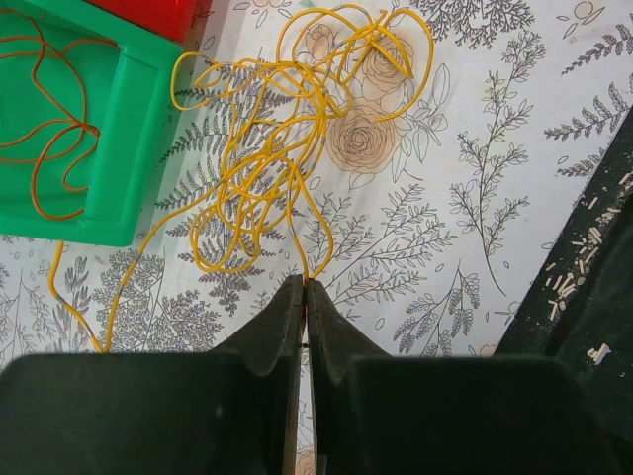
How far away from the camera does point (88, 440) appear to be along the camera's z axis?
3.0 centimetres

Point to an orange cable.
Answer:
[57, 121]

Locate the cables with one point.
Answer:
(287, 148)

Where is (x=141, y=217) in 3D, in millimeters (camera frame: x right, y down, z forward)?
(-112, -16, 261)

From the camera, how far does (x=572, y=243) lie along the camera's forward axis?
8.15 inches

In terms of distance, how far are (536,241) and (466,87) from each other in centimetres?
8.6

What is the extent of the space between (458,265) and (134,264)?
0.693ft

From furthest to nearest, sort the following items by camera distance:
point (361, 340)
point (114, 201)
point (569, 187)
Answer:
point (114, 201) > point (569, 187) > point (361, 340)

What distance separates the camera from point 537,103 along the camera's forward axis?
0.188m

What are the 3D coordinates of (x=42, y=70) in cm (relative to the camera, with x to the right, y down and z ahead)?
(-18.3, -11.7, 26.2)

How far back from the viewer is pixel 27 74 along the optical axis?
26.6cm

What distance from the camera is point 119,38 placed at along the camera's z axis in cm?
18.9

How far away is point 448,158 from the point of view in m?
0.203

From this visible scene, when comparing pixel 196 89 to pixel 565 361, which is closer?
pixel 565 361

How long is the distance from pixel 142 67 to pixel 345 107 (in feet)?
0.357

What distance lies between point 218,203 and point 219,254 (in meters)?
0.033

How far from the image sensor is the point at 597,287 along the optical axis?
199 millimetres

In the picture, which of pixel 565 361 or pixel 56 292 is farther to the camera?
pixel 56 292

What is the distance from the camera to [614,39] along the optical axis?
176 mm
